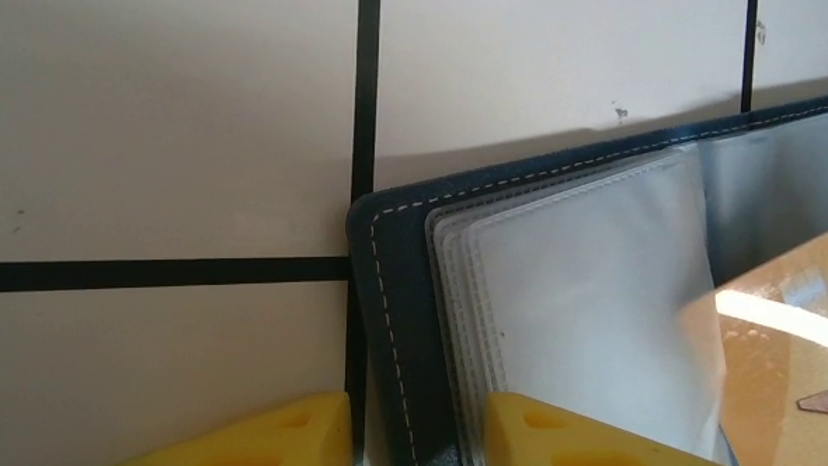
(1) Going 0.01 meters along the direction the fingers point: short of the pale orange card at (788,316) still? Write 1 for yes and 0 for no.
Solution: 1
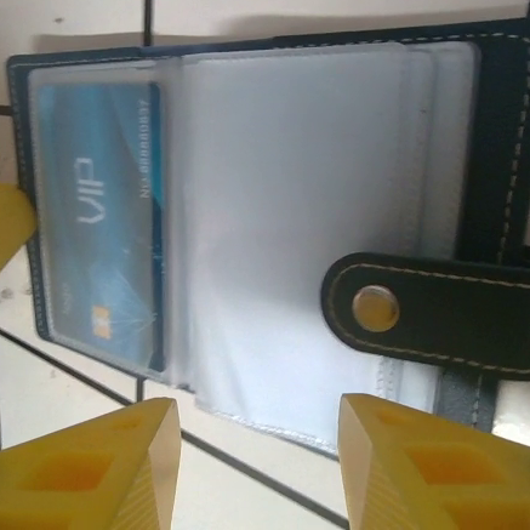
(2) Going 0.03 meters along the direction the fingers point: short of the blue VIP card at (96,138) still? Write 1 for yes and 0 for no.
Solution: 1
